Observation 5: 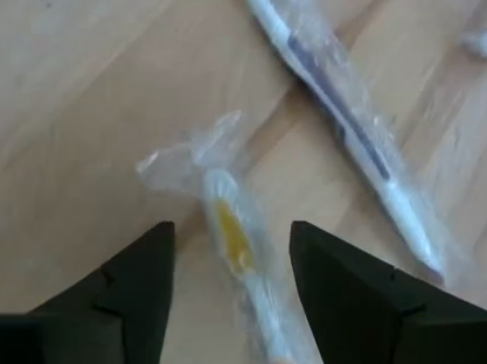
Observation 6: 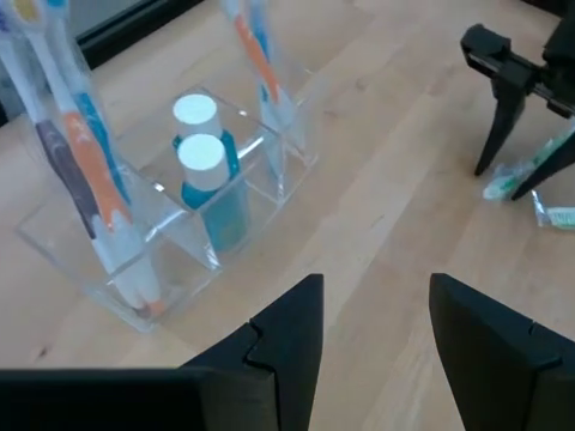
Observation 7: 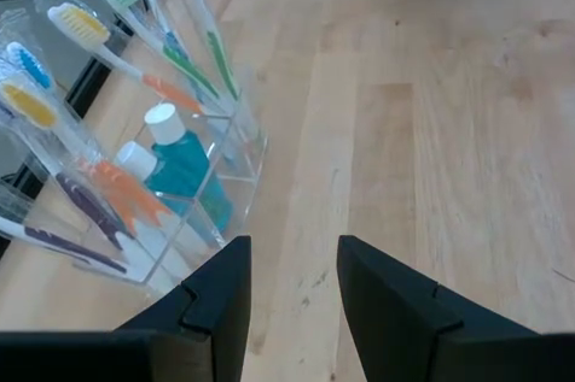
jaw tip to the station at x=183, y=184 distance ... 6.5 inches
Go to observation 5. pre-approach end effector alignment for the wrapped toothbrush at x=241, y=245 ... Right: 0.2 inches / down: 0.3 inches
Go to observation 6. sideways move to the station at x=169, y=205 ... Left: 4.2 inches
